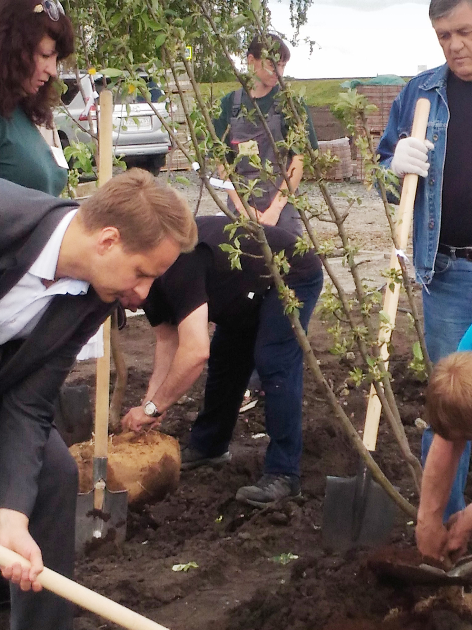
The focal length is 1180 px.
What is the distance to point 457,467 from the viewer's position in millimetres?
3551

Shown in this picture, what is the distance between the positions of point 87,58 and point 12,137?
4.02ft

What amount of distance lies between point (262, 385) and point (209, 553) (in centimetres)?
75

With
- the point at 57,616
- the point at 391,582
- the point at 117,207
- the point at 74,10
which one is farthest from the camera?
the point at 74,10

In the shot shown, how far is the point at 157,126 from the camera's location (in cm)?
1433

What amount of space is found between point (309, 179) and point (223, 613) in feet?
5.14

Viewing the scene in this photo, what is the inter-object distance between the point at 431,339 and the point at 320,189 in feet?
2.32

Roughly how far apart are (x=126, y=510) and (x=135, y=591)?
22.6 inches

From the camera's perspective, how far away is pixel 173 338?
4.50 metres

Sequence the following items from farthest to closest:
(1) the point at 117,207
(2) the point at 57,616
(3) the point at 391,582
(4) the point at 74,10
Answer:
(4) the point at 74,10 → (3) the point at 391,582 → (2) the point at 57,616 → (1) the point at 117,207

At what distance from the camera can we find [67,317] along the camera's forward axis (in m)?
2.87

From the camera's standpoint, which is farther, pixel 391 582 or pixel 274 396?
pixel 274 396

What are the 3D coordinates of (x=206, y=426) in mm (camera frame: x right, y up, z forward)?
(-133, -502, 5307)

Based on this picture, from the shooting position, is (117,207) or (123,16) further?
(123,16)

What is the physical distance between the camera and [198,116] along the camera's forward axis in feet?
14.3

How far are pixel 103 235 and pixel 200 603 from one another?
1.73m

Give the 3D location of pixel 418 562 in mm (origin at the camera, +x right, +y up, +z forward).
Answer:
(586, -793, 3762)

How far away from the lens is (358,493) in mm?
4334

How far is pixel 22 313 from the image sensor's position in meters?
2.87

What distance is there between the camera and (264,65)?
4357mm

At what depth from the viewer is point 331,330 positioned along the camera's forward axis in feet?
13.2

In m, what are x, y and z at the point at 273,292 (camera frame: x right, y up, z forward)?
(0.15, 0.09, 4.76)

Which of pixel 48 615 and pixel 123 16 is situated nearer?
pixel 48 615
